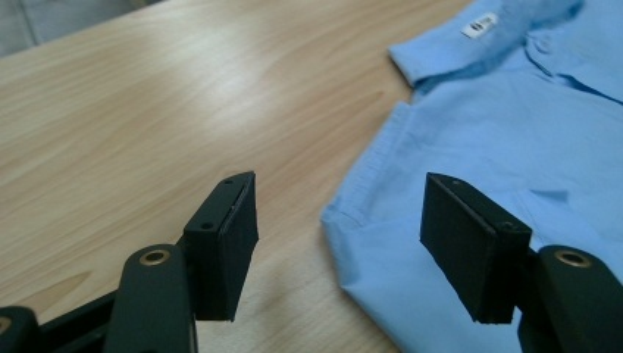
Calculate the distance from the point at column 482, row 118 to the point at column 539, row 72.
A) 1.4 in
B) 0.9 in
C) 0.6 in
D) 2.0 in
D
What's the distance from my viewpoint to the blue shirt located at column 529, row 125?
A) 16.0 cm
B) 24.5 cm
A
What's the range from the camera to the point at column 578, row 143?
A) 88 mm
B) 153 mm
B
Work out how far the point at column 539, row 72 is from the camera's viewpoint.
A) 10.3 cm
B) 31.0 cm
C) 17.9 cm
C
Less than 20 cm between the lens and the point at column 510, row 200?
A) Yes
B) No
A
